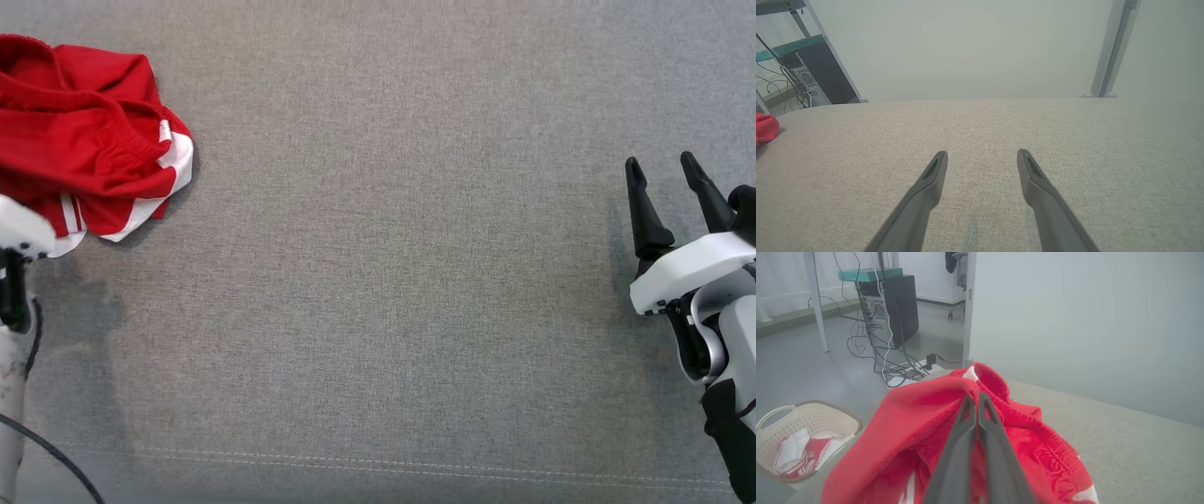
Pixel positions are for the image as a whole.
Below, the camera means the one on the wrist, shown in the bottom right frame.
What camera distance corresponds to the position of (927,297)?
2.480 metres

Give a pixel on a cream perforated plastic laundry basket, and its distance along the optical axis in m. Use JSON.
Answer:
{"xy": [847, 419], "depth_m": 0.581}

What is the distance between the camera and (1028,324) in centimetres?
56.2

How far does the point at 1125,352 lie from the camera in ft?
1.678

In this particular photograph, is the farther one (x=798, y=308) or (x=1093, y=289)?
(x=798, y=308)

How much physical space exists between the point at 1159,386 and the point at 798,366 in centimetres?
181.4

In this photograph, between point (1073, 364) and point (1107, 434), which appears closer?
point (1107, 434)

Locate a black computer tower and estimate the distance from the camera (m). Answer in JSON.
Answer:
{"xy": [904, 304], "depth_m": 1.270}

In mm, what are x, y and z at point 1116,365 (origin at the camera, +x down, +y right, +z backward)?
(-25, 446, -539)

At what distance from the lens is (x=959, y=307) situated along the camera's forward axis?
7.252 feet

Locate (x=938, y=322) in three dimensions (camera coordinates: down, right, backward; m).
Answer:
(-0.549, -0.430, -1.870)

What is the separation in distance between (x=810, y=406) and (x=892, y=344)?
0.731m

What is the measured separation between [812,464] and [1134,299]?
105.8 centimetres

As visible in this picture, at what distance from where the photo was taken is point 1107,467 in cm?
22.8

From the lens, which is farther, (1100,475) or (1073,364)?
(1073,364)

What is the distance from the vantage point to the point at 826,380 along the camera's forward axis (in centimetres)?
97.0

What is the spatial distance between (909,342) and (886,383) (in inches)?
22.76

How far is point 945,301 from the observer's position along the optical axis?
2.419m

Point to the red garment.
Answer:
(920, 416)

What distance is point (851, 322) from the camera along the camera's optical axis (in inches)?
67.04
